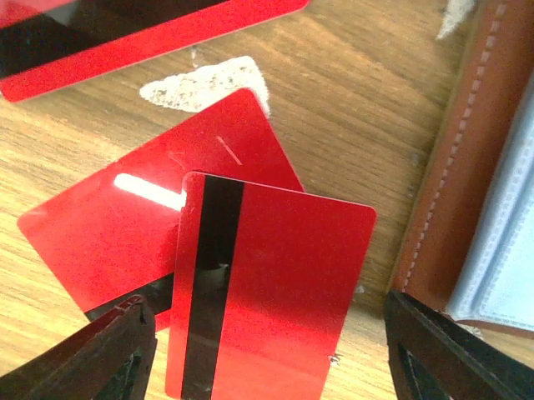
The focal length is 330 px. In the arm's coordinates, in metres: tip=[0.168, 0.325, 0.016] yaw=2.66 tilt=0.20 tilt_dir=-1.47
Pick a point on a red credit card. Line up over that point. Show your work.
Red credit card: at (269, 257)
Going straight down, the gripper lands at: (271, 302)
Gap right in the image ≈ 0.000 m
Gap up in the image ≈ 0.016 m
Image right, in the arm's axes = (cos(yaw), sin(yaw)) = (cos(2.66), sin(2.66)) = (-0.886, 0.463)
Image up, in the arm's axes = (-sin(yaw), cos(yaw)) = (-0.463, -0.886)
Move = gap right · image right + gap up · image up = 0.000 · (-0.886, 0.463) + 0.016 · (-0.463, -0.886) = (-0.007, -0.014) m
Target = tip + move = (0.168, 0.325) + (-0.007, -0.014) = (0.161, 0.311) m
Length of the move = √((-0.007)² + (-0.014)²) = 0.016 m
Lined up already (within 0.02 m)? 0.016 < 0.02, so yes
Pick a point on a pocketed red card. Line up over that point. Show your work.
Pocketed red card: at (58, 43)
Going straight down, the gripper lands at: (271, 302)
Gap right in the image ≈ -0.054 m
Gap up in the image ≈ 0.076 m
Image right, in the arm's axes = (cos(yaw), sin(yaw)) = (cos(2.66), sin(2.66)) = (-0.886, 0.463)
Image up, in the arm's axes = (-sin(yaw), cos(yaw)) = (-0.463, -0.886)
Move = gap right · image right + gap up · image up = -0.054 · (-0.886, 0.463) + 0.076 · (-0.463, -0.886) = (0.013, -0.092) m
Target = tip + move = (0.168, 0.325) + (0.013, -0.092) = (0.181, 0.233) m
Length of the move = √(0.013² + (-0.092)²) = 0.093 m
Lined up already (within 0.02 m)? 0.093 ≥ 0.02, so no
